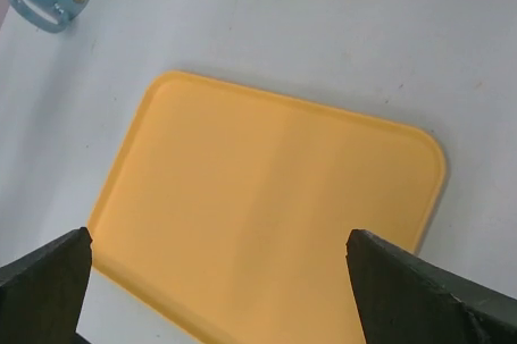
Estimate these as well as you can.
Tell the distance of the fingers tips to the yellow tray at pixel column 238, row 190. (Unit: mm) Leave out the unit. 250
